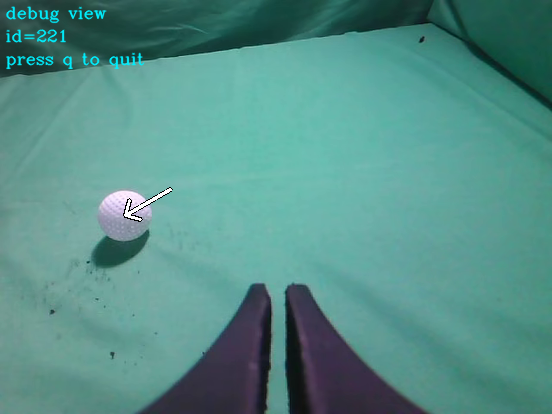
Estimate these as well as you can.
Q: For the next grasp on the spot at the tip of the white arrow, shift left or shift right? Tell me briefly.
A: Left, no doubt.
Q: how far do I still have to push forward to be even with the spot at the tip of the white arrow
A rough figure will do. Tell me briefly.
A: 190 millimeters along the approach axis.
